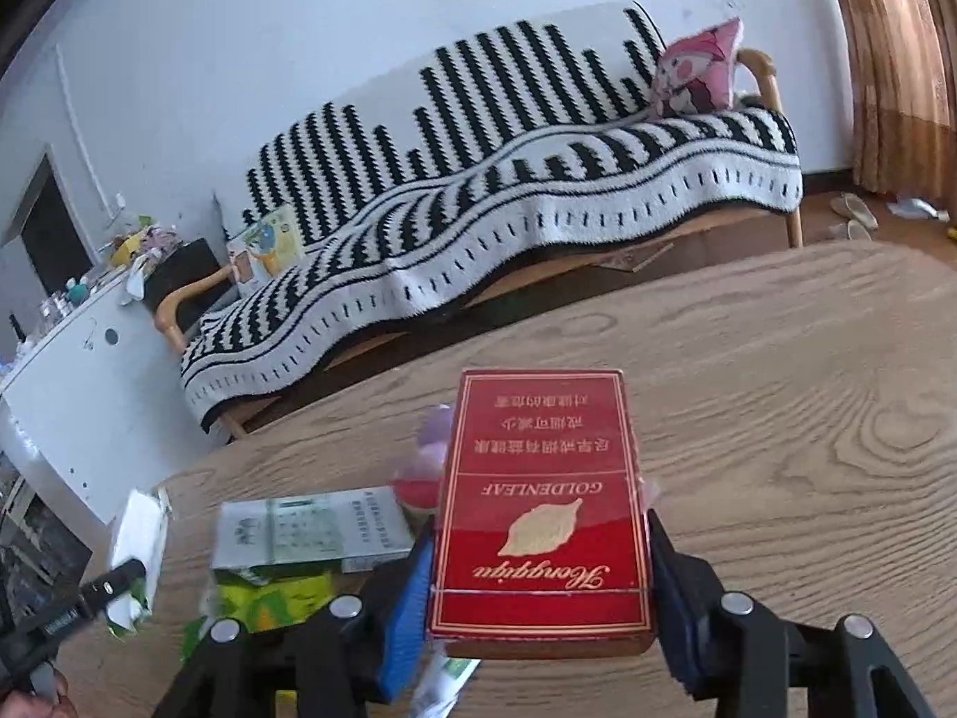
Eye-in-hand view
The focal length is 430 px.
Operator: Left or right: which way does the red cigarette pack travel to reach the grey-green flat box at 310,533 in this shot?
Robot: left
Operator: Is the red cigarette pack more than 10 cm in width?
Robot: no
